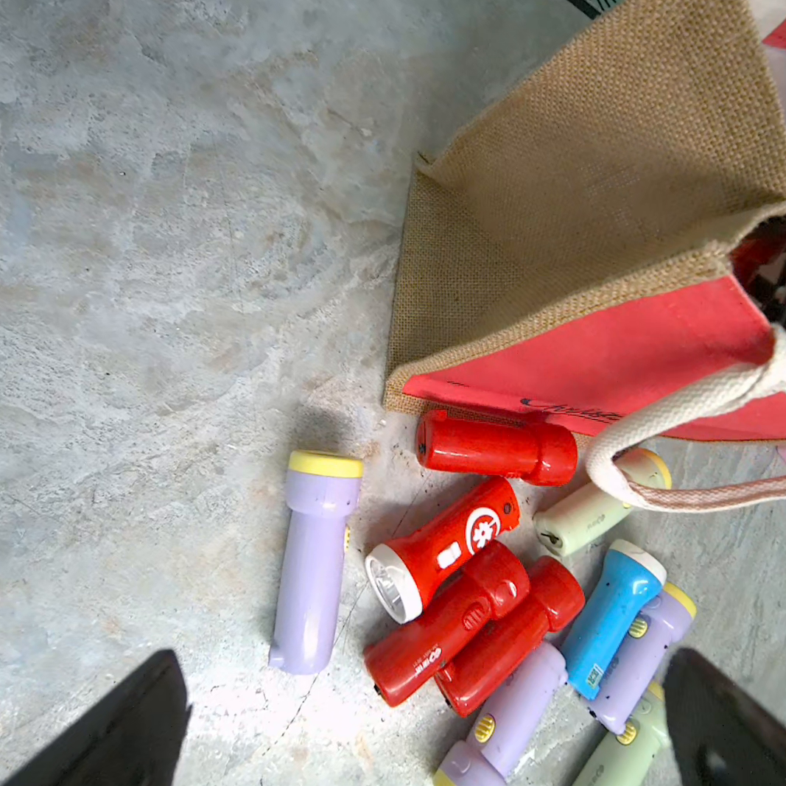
(1) How far does the hand have to reach forward to get level with the red flashlight @ (488, 589)? No need to be exact.
Solution: 180mm.
(2) left or right of the jaws: the red flashlight @ (488, 589)
Solution: Right.
(3) How far left or right should I steer the arm to line up with the lilac plastic flashlight @ (321, 488)? No need to be exact.
Solution: Left: 58mm.
(4) What distance separates the lilac plastic flashlight @ (321, 488) from the camera? No need to be exact.
Solution: 288mm.
